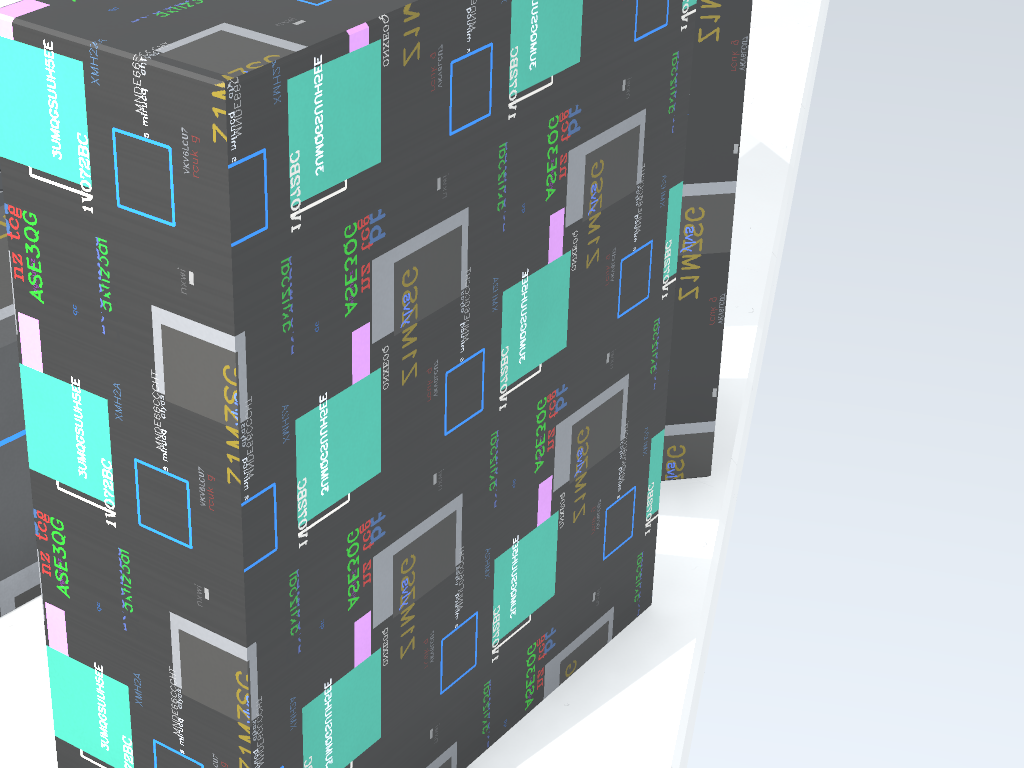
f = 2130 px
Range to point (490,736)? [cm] 55.6 centimetres
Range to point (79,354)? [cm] 44.2 centimetres
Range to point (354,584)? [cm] 47.7 centimetres
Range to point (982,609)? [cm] 218.1 centimetres
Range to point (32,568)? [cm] 60.5 centimetres
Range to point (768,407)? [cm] 253.4 centimetres
